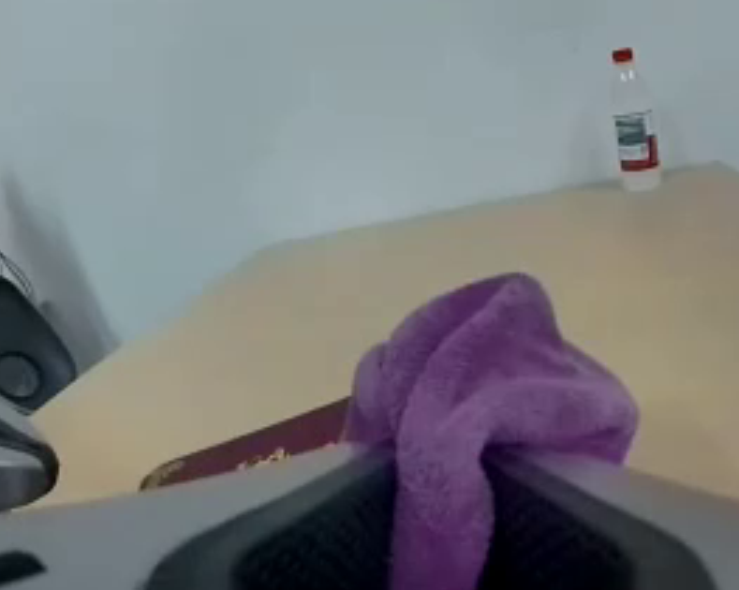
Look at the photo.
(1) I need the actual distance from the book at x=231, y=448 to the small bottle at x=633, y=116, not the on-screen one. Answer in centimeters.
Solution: 67.9 cm
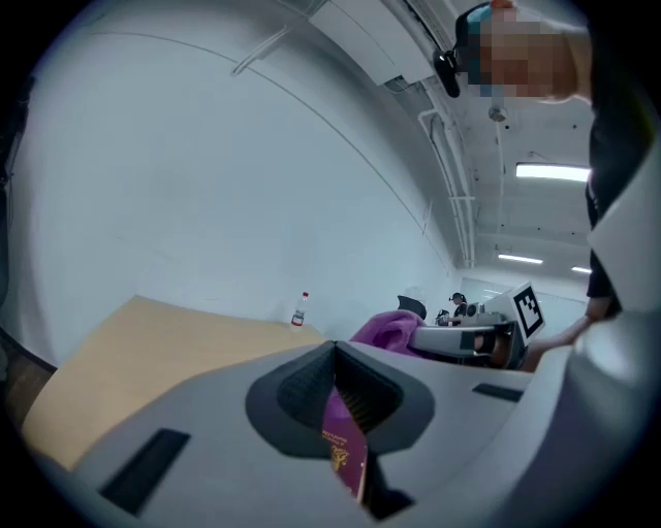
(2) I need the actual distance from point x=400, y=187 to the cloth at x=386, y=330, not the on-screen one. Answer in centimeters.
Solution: 184.3 cm
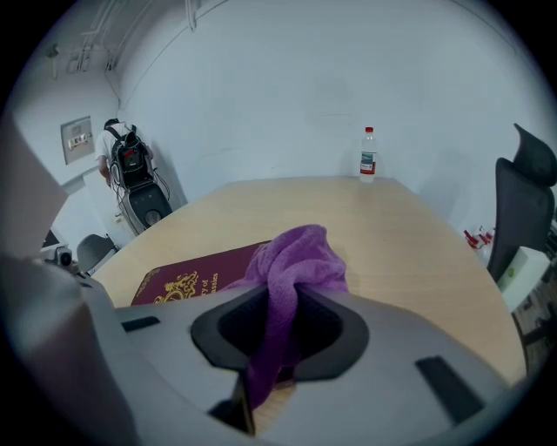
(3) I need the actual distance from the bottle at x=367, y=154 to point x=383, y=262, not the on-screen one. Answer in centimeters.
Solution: 47.7 cm
